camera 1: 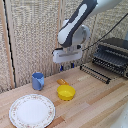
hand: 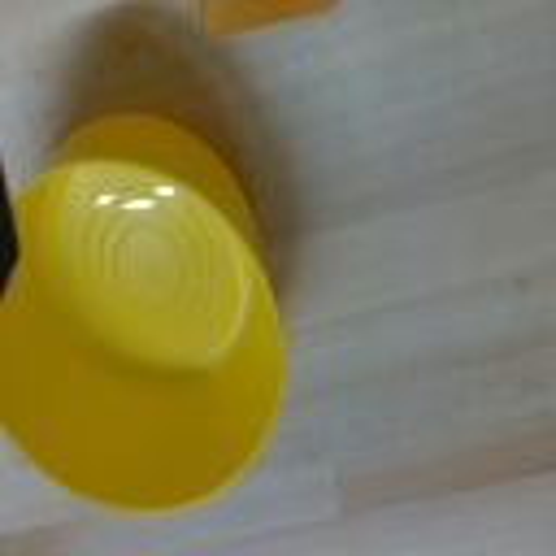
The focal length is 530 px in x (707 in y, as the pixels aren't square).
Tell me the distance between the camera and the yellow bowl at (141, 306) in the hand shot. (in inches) around 9.3 inches
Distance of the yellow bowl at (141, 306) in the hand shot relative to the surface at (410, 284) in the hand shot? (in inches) around 4.7 inches
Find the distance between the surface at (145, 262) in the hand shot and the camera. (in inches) around 9.0 inches
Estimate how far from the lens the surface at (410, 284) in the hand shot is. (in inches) around 9.5 inches
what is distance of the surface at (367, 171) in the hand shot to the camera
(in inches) around 8.5 inches
